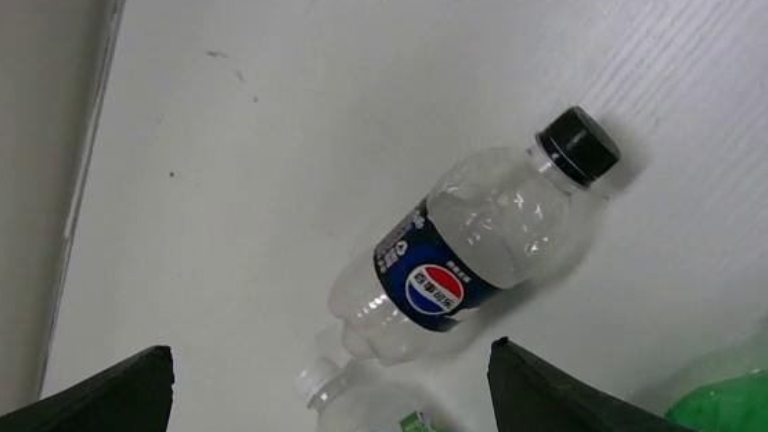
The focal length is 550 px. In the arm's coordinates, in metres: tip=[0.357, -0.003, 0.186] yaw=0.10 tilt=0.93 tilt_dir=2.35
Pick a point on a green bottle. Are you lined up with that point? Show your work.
Green bottle: at (742, 410)
Where the gripper would land if it went straight down: (519, 282)
Error right in the image: about 0.085 m
Error up in the image: about -0.040 m
Image right, in the arm's axes = (cos(yaw), sin(yaw)) = (cos(0.10), sin(0.10)) = (0.995, 0.100)
Image up, in the arm's axes = (-sin(yaw), cos(yaw)) = (-0.100, 0.995)
Move = error right * image right + error up * image up = 0.085 * (0.995, 0.100) + (-0.040) * (-0.100, 0.995) = (0.089, -0.031) m
Goal = tip + move = (0.357, -0.003) + (0.089, -0.031) = (0.446, -0.034) m
Length of the move = sqrt(0.089^2 + (-0.031)^2) = 0.094 m
Lined up (within 0.02 m)? 0.094 >= 0.02, so no
